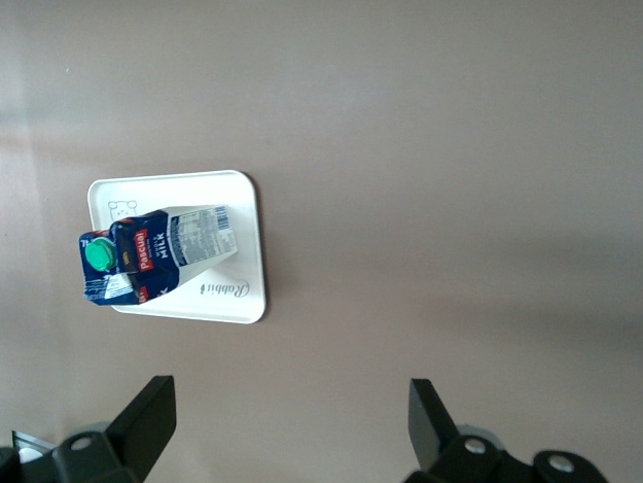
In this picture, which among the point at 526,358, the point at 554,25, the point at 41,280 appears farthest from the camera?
the point at 41,280

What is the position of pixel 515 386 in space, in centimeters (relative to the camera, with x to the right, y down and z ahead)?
(23.1, 17.2, 46.8)

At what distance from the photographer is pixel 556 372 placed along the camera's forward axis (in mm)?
449

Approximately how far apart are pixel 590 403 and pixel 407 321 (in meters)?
0.218

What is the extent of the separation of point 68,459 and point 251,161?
46.6 centimetres

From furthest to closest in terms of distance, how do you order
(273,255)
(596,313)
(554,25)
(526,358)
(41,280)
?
(41,280) → (273,255) → (526,358) → (596,313) → (554,25)

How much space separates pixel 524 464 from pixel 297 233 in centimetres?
44.1

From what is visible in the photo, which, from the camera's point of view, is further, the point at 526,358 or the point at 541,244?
the point at 526,358

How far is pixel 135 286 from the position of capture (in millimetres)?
407

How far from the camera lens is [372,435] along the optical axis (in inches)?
21.62

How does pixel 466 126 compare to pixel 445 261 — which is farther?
pixel 445 261

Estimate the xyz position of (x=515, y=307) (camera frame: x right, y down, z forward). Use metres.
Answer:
(0.222, 0.075, 0.451)

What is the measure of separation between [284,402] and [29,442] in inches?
26.00

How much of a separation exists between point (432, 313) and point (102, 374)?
24.02 inches

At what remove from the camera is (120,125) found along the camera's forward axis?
1.972 ft

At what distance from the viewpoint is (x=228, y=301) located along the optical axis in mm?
587

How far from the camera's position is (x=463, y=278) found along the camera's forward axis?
466 millimetres

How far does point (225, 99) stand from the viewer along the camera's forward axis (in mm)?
531

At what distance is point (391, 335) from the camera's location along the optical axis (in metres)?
0.512

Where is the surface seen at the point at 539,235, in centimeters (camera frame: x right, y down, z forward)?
(23.7, -0.7, 42.9)

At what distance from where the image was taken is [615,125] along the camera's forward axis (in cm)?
38.6

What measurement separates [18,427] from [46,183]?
56.3 cm

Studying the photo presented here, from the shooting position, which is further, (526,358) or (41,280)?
(41,280)
